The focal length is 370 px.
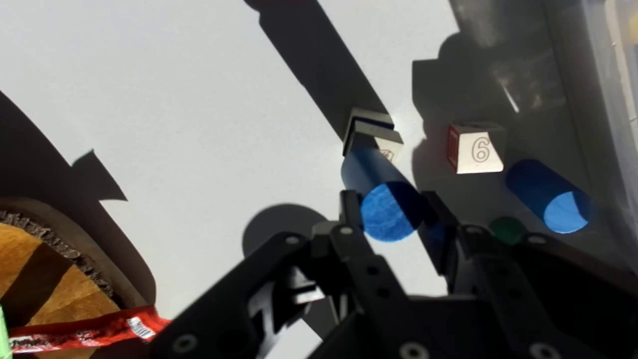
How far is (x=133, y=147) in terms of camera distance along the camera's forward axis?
0.968 ft

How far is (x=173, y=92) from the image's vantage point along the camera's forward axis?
275 millimetres

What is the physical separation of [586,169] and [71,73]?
0.39 m

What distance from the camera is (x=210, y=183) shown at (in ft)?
0.99

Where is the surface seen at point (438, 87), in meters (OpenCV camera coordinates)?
(0.083, -0.066, 0.259)

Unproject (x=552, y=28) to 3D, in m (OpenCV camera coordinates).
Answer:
(0.149, -0.099, 0.237)

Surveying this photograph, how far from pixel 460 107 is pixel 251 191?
174mm

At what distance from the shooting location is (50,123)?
29.3cm

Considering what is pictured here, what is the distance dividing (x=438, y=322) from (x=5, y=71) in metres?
0.35

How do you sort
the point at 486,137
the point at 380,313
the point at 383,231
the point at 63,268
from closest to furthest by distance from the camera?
the point at 380,313
the point at 383,231
the point at 486,137
the point at 63,268

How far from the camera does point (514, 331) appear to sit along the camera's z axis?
0.244 feet

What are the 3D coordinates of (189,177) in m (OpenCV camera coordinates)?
(-0.109, -0.003, 0.301)

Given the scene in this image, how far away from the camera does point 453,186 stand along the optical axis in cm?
28.6

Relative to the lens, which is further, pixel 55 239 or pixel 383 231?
pixel 55 239

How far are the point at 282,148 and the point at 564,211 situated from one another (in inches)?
7.64

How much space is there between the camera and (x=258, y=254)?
0.368ft

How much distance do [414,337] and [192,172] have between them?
0.26m

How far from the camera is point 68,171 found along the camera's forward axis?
1.012 feet

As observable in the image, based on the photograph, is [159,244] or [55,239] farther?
[159,244]

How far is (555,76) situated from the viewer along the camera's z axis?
0.25 metres

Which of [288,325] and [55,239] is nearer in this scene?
[288,325]

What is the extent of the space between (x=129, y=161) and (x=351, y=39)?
0.662 feet

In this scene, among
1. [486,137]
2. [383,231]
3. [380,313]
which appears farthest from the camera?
[486,137]
